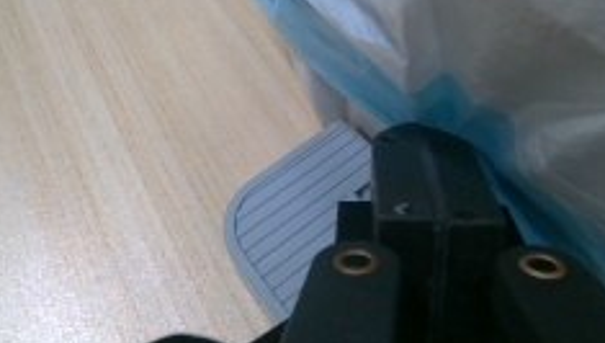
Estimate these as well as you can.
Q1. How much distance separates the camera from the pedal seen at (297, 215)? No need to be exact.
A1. 11cm

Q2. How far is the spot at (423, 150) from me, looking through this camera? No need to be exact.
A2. 9cm

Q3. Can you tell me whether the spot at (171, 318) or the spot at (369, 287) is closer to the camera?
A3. the spot at (369, 287)

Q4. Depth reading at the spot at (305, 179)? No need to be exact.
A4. 11cm

